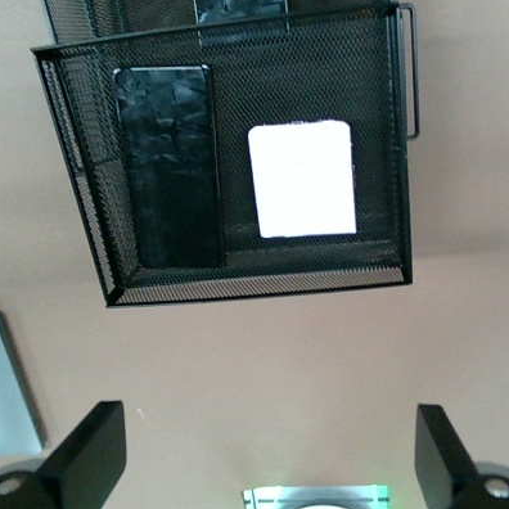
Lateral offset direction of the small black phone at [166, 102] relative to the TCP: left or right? left
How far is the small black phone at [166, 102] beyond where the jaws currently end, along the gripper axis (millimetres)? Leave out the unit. 216
